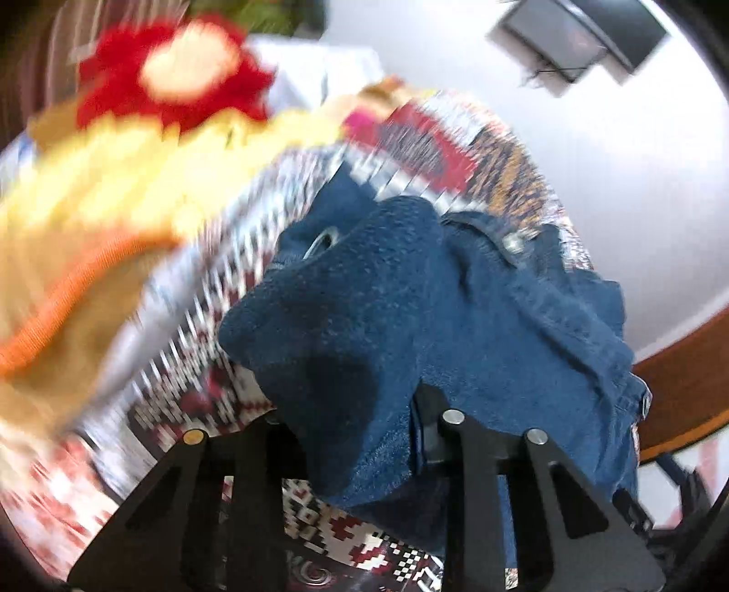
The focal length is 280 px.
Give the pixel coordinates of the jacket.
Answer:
[410,296]

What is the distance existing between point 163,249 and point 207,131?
22.2 centimetres

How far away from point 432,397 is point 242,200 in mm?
153

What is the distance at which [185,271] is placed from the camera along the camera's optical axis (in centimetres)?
12.7

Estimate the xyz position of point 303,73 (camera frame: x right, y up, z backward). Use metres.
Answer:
(-0.132, 0.471, -0.450)

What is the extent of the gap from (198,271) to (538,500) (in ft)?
0.56

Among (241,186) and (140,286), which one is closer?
(140,286)

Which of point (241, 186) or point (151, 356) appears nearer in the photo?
point (151, 356)

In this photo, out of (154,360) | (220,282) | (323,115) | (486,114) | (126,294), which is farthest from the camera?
(486,114)

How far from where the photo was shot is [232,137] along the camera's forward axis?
0.25 meters

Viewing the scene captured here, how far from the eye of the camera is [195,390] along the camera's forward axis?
12.8 cm

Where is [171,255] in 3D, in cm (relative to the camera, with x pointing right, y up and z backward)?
(-10.3, 2.1, -12.3)

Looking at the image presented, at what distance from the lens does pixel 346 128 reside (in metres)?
0.31

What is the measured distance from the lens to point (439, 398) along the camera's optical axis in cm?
8.6

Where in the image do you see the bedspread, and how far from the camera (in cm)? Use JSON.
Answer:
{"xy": [213, 364], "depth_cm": 13.9}

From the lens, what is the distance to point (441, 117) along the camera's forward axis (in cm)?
39.2

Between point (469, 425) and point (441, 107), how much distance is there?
51.1 cm

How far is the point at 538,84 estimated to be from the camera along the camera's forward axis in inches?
31.03

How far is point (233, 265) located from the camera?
157mm
